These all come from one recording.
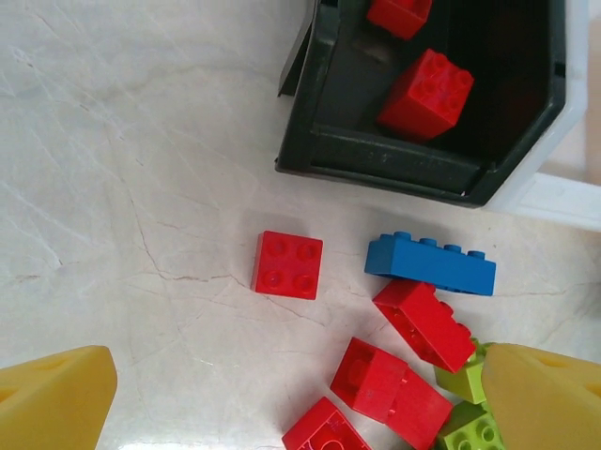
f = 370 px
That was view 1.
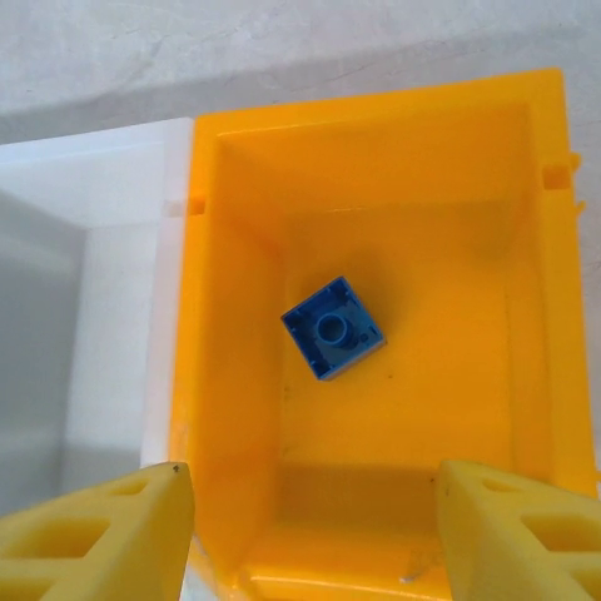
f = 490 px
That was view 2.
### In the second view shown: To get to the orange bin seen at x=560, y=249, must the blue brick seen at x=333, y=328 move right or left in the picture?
right

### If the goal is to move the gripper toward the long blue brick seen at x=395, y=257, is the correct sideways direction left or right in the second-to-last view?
right

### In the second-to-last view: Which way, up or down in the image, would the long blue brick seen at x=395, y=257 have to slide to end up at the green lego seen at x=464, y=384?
down

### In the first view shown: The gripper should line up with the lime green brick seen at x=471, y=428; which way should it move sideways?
right

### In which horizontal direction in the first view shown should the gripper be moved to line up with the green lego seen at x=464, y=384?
right

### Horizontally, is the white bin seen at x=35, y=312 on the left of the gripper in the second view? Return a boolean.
True

